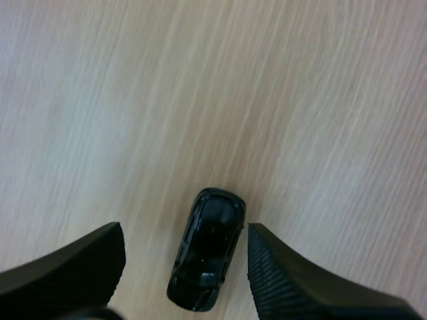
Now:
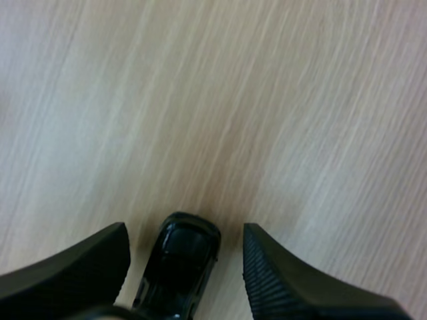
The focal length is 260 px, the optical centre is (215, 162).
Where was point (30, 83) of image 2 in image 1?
[80, 85]
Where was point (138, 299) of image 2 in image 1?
[178, 261]
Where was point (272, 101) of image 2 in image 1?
[285, 90]
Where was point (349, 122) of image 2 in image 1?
[354, 105]
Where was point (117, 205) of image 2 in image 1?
[155, 185]
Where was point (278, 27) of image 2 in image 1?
[287, 26]
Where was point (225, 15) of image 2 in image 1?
[241, 19]
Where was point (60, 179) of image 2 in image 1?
[107, 165]
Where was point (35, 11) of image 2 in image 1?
[84, 27]
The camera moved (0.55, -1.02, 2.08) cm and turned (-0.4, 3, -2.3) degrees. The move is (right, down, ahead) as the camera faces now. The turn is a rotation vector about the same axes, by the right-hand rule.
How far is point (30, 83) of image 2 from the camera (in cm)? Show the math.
Match in image 1: (80, 85)
Lens distortion: small
Corrected for the turn = (80, 85) rotated by (0.4, -3, 2.3) degrees = (65, 75)
Parallax in x = 65 - 30 = 35 px
Pixels from centre = 65 - 215 = -150 px
Depth = (focal length × move right - pixels from centre × move ahead) / parallax = (260 × 0.55 - (-150) × 2.08) / 35 = (143 - (-312)) / 35 = 455 / 35 = 13.0 cm
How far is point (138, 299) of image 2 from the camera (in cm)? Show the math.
Match in image 1: (178, 261)
Lens distortion: small
Corrected for the turn = (178, 261) rotated by (0.4, -3, 2.3) degrees = (160, 258)
Parallax in y = 258 - 299 = -41 px
Pixels from centre = 258 - 162 = 96 px
Depth = (focal length × move down - pixels from centre × move ahead) / parallax = (260 × (-1.02) - 96 × 2.08) / (-41) = (-265.2 - 199.68) / (-41) = -464.88 / (-41) = 11.3 cm
